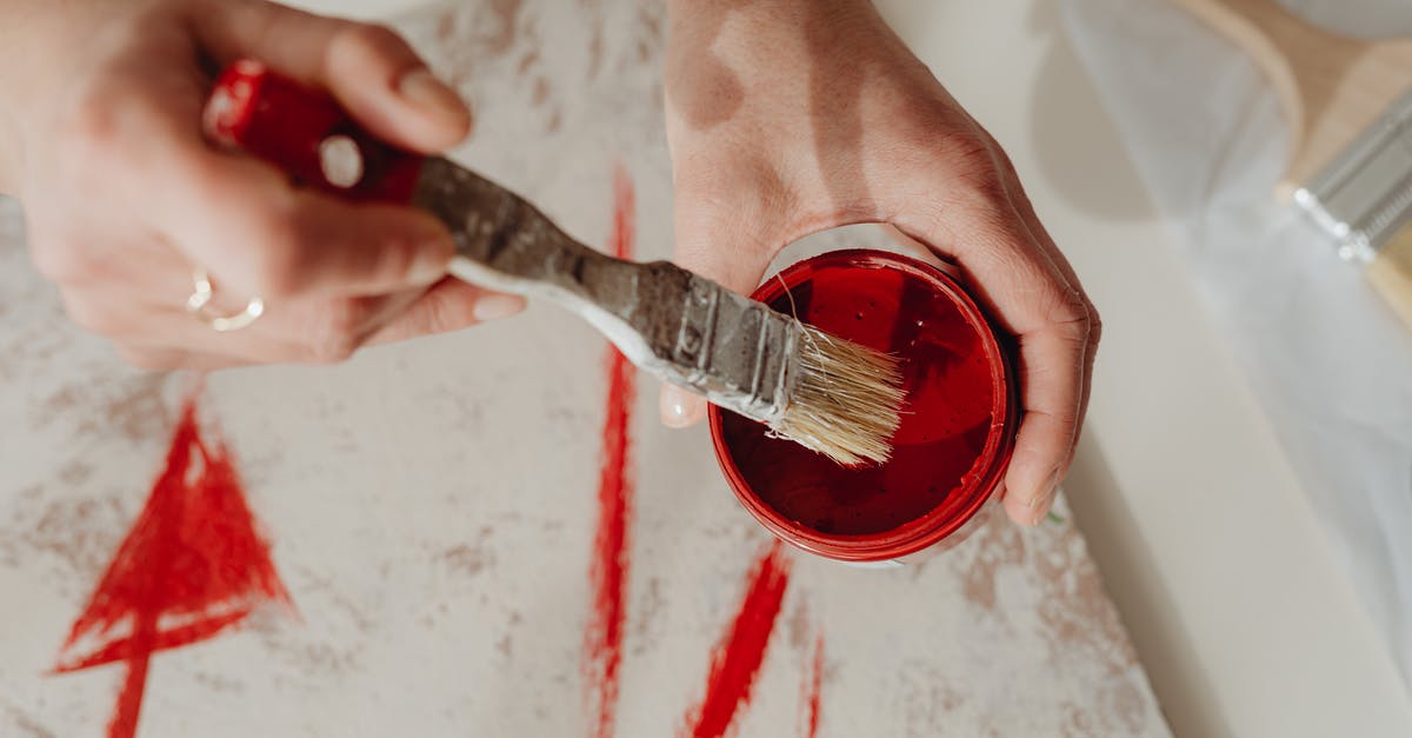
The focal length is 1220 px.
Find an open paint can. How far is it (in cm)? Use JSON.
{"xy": [927, 431], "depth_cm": 32.2}
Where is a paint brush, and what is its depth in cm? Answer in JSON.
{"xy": [581, 274], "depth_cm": 24.7}
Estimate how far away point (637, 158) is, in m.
0.473
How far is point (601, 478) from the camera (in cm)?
42.5
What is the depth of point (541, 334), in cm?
44.5
